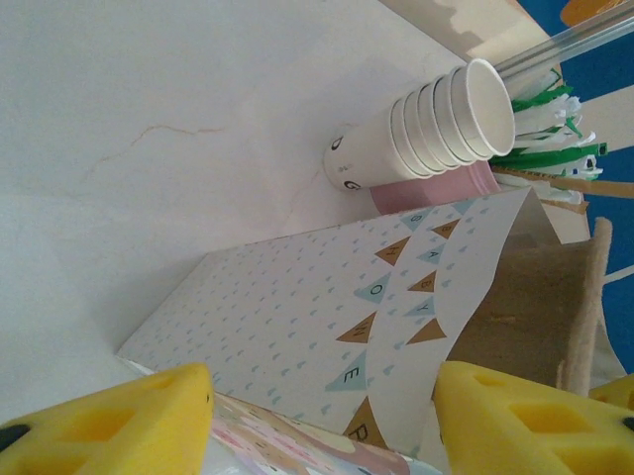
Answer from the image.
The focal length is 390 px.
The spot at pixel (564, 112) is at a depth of 0.353 m.
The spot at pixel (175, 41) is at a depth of 0.355 m.
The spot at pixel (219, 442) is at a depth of 0.319 m.
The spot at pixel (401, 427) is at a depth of 0.101 m.
